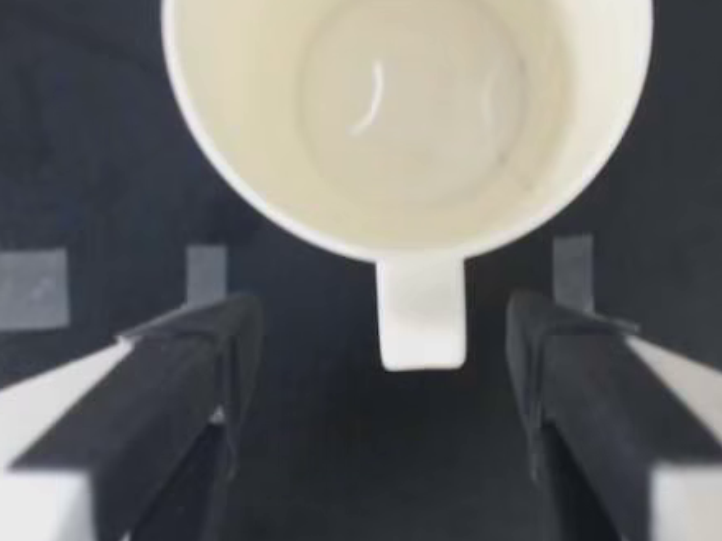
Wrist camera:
Operator: what is distance between point 403,395 and point 48,50
[centimetres] Answer in JSON.
Robot: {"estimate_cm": 12.2}
Operator: What is the distance between the camera and point 596,257 (centimetres)? Answer in JSON.
Robot: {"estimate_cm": 25.4}
Operator: Say the depth of point 403,395. [centimetres] Answer in JSON.
Robot: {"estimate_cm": 25.8}
